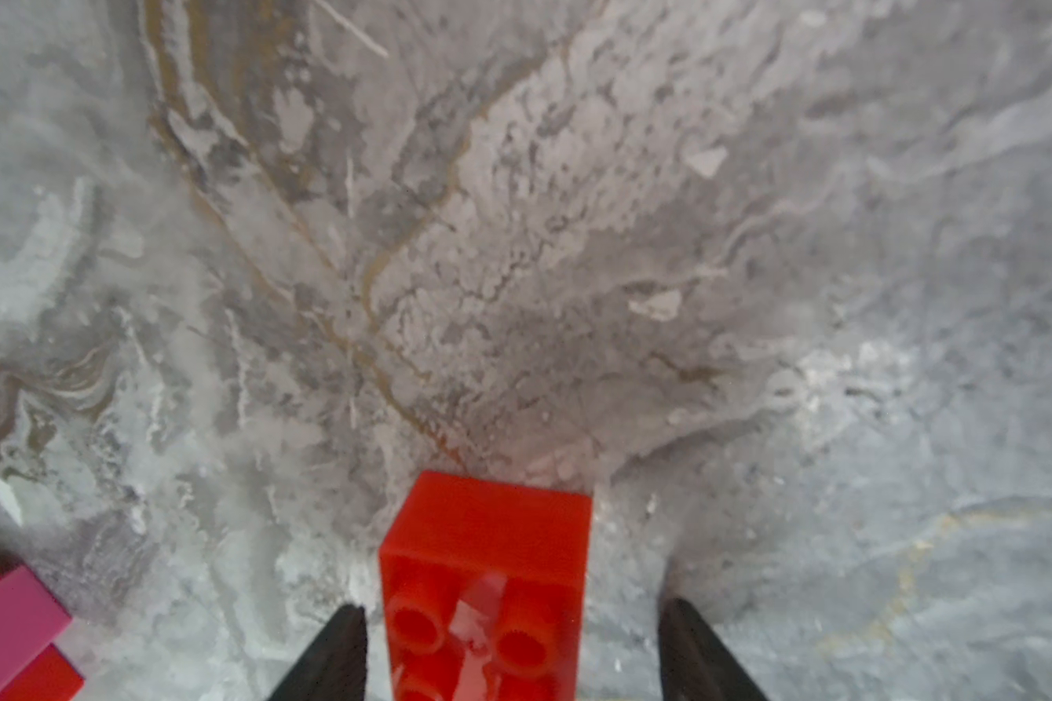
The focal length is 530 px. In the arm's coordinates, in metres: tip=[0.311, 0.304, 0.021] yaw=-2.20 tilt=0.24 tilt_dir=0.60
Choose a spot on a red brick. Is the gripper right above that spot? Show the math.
Red brick: at (488, 546)
Where the gripper would land: (522, 634)
Gap right in the picture ≈ -0.004 m
Gap up in the picture ≈ 0.022 m
Picture right, in the arm's axes = (cos(yaw), sin(yaw)) = (cos(-2.20), sin(-2.20)) = (-0.589, -0.808)
Picture up, in the arm's axes = (-sin(yaw), cos(yaw)) = (0.808, -0.589)
Move = gap right × picture right + gap up × picture up = -0.004 × (-0.589, -0.808) + 0.022 × (0.808, -0.589) = (0.020, -0.010) m
Target = tip + move = (0.311, 0.304) + (0.020, -0.010) = (0.331, 0.294) m
Distance to move = √(0.020² + (-0.010)²) = 0.022 m
Lined up (within 0.02 m)? 0.022 ≥ 0.02, so no
